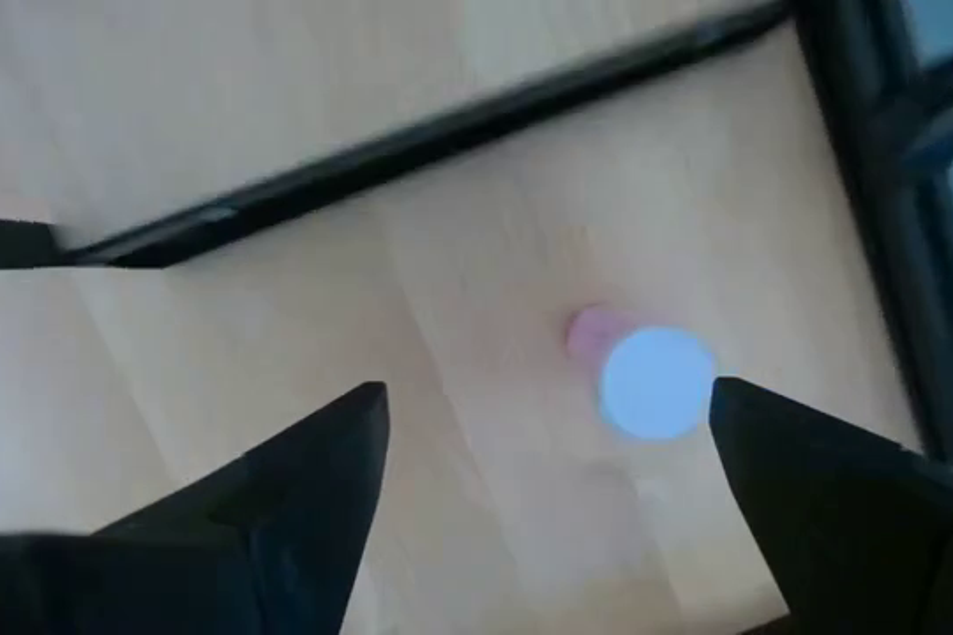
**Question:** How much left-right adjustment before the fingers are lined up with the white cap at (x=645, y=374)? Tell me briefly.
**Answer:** For the white cap at (x=645, y=374): 2.2 cm to the right.

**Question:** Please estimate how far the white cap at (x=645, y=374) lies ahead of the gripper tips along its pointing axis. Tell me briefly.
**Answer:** Estimated 2.1 cm.

